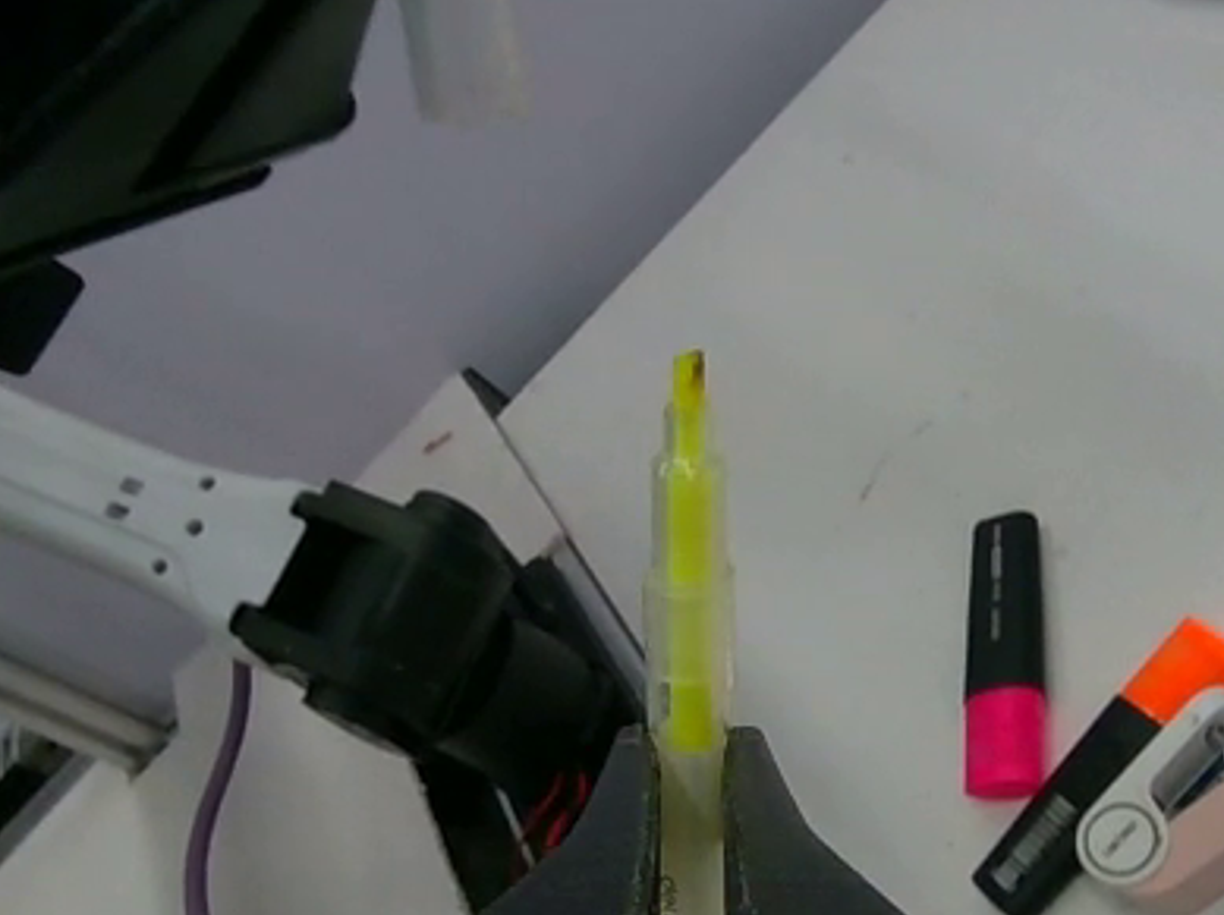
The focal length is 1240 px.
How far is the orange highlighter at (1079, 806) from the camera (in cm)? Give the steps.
Physical size: about 10.3 cm
Endpoints: (995, 905), (1222, 640)
Size in the image = sqrt((1222 - 995)^2 + (905 - 640)^2) = 349 px
Distance from the camera = focal length * physical size / size in the image = 1240 * 10.3 / 349 = 36.6 cm
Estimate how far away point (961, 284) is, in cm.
52.7
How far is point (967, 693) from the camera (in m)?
0.409
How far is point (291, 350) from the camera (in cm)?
69.3
